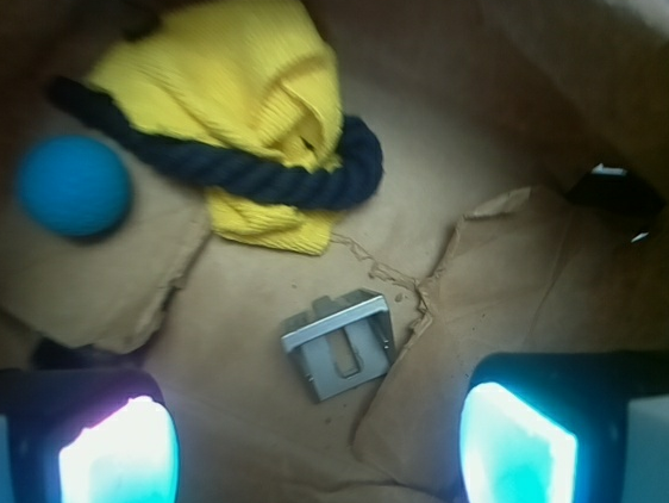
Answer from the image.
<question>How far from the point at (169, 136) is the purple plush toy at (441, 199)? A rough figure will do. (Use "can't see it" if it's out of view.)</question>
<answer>can't see it</answer>
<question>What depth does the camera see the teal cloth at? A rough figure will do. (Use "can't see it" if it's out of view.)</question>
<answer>can't see it</answer>
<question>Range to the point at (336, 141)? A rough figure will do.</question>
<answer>16cm.</answer>
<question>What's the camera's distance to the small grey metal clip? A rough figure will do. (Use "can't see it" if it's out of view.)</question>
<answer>16cm.</answer>
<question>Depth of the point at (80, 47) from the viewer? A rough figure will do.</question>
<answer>15cm.</answer>
